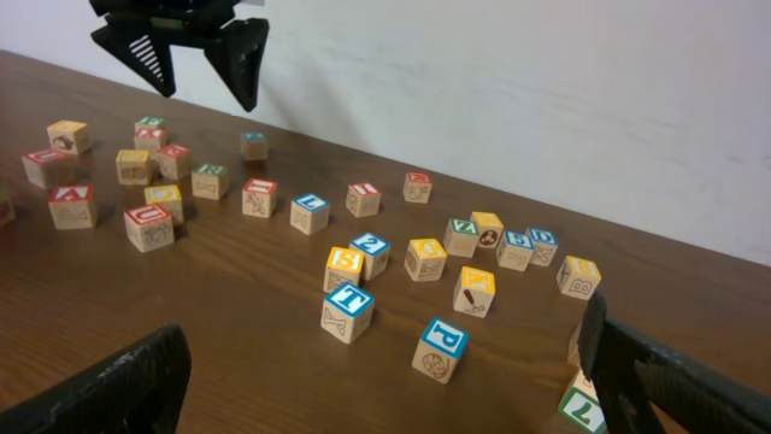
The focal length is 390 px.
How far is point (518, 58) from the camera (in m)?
0.53
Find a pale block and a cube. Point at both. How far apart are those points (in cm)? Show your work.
Pale block: pixel (580, 277), depth ~ 40.3 cm
Cube: pixel (368, 242), depth ~ 37.3 cm
Difference in the image plane ~ 22.2 cm
Depth difference = 40.3 - 37.3 = 3.0 cm
Total distance = sqrt(difference in the image plane**2 + depth difference**2) = sqrt(22.2**2 + 3.0**2) = 22.4 cm
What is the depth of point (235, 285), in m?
0.34
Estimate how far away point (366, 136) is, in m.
0.64
